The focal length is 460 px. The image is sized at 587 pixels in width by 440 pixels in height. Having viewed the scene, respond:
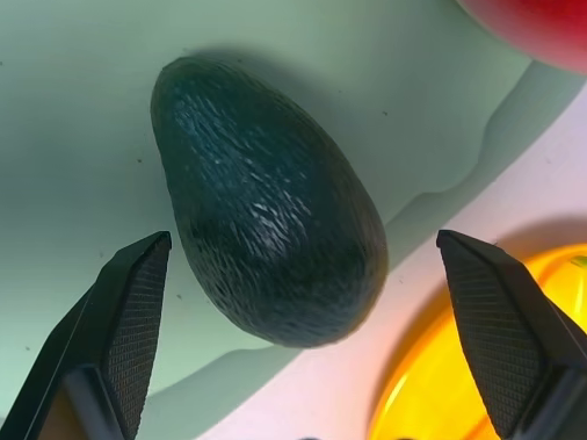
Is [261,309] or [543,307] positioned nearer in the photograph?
[543,307]

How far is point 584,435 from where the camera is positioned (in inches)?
3.04

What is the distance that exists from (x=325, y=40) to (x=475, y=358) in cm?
11.1

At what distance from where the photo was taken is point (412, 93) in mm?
175

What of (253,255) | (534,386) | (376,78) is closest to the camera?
(534,386)

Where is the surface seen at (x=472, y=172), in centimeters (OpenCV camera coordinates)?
(7.4, -2.0, 19.2)

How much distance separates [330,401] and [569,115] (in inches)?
6.29

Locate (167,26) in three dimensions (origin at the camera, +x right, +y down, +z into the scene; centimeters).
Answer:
(-3.9, -6.0, 14.0)

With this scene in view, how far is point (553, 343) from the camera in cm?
8.4

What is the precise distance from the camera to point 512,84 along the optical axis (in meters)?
0.186

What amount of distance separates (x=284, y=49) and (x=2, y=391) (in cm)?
15.9

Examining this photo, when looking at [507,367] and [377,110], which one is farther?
[377,110]

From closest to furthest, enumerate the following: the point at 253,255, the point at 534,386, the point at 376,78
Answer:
1. the point at 534,386
2. the point at 253,255
3. the point at 376,78

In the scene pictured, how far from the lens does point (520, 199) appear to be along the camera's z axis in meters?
0.203

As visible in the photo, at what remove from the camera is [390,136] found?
0.581 feet

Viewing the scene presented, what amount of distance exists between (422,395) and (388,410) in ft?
0.060

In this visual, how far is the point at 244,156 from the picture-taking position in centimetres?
12.4

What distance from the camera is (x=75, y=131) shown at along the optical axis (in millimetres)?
141

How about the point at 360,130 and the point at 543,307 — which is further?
the point at 360,130

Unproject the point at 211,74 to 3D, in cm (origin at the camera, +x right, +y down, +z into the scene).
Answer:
(-2.4, -4.3, 13.5)

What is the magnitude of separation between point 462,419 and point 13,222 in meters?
0.222

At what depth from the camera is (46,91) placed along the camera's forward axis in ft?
0.441

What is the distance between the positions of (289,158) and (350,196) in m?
0.021
